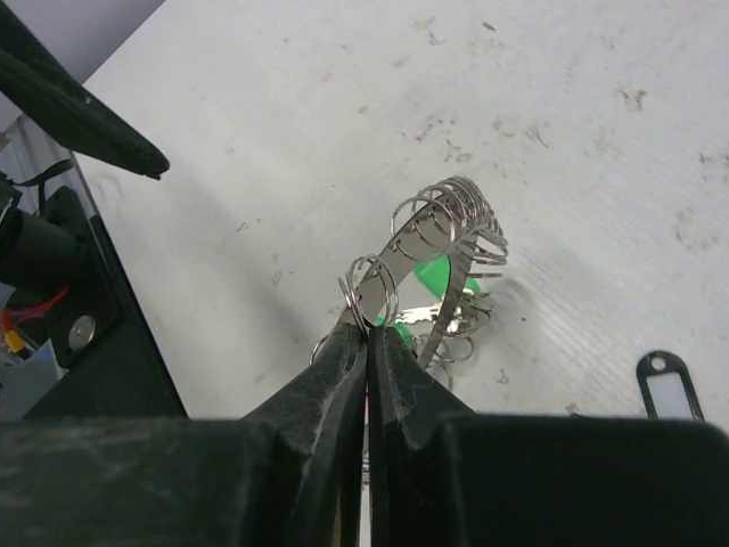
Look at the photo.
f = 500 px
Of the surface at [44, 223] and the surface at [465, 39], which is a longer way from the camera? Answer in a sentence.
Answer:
Of the pair the surface at [44, 223] and the surface at [465, 39], the one farther out is the surface at [44, 223].
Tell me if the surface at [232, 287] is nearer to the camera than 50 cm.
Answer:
yes
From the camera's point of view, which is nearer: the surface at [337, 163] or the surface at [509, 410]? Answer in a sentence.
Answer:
Out of the surface at [337, 163] and the surface at [509, 410], closest to the camera is the surface at [509, 410].
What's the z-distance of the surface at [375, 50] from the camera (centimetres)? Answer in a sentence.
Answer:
The z-distance from the camera to the surface at [375, 50] is 39.9 cm.
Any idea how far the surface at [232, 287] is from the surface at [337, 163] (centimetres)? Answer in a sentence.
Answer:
The distance separating the surface at [232, 287] and the surface at [337, 163] is roughly 12.1 cm.
